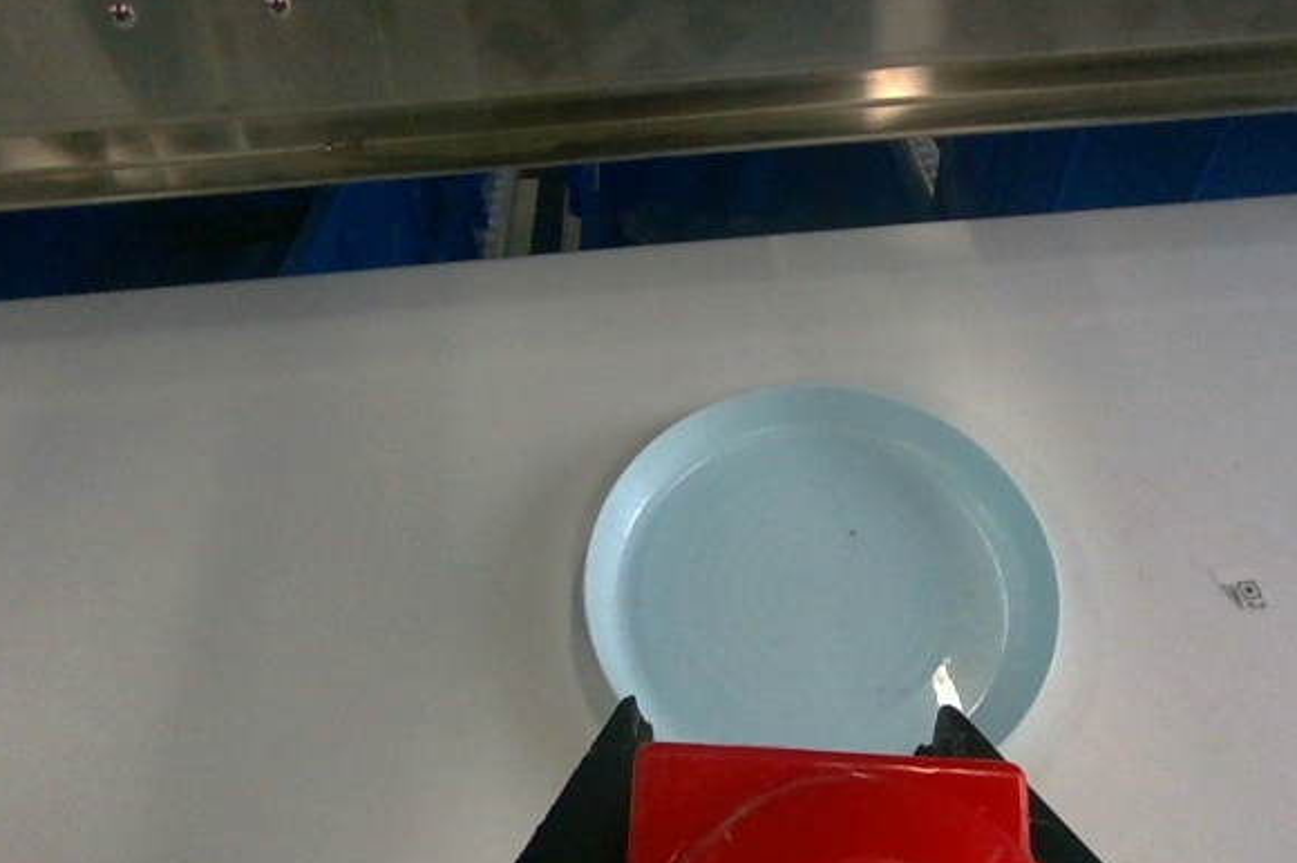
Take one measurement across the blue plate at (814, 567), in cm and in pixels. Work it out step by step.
Actual span: about 18.4 cm
Opposite edges: (588, 555), (1054, 580)
Apparent span = sqrt((1054 - 588)^2 + (580 - 555)^2) = 467 px
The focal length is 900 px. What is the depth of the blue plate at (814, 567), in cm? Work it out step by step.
Depth = focal length * actual span / apparent span = 900 * 18.4 / 467 = 35.5 cm
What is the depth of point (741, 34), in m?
0.340
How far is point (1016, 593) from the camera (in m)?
0.356
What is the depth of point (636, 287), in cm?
45.8
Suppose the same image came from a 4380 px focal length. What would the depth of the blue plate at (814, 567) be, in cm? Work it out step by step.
Depth = focal length * actual span / apparent span = 4380 * 18.4 / 467 = 172.6 cm
